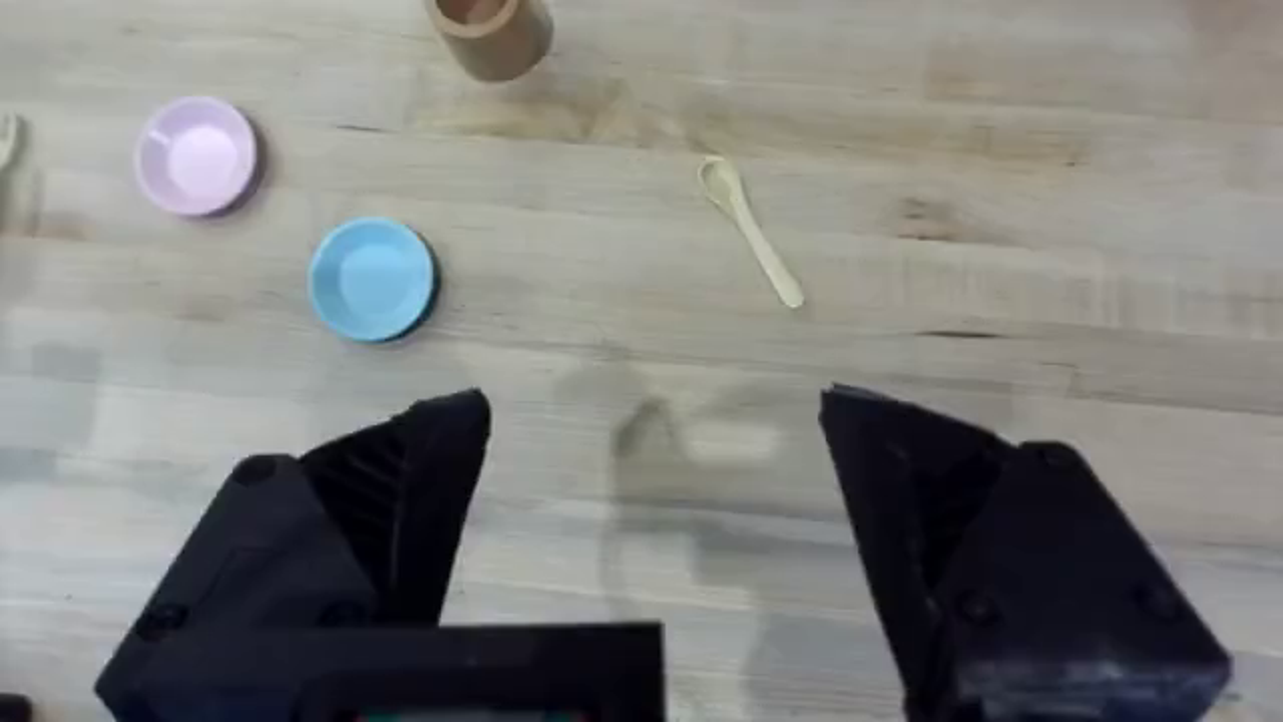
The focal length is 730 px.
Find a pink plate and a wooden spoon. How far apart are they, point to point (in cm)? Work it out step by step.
Pink plate: at (197, 155), depth: about 47.9 cm
Wooden spoon: at (752, 229), depth: about 46.1 cm
Offset across the image: about 36.4 cm
Depth offset = 47.9 - 46.1 = 1.8 cm
Distance = sqrt(offset across the image^2 + depth offset^2) = sqrt(36.4^2 + 1.8^2) = 36.4 cm
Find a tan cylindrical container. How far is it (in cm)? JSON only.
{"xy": [492, 33], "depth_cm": 42.7}
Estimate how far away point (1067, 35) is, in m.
0.472
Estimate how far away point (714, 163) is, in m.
0.468
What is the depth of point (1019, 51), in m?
0.472
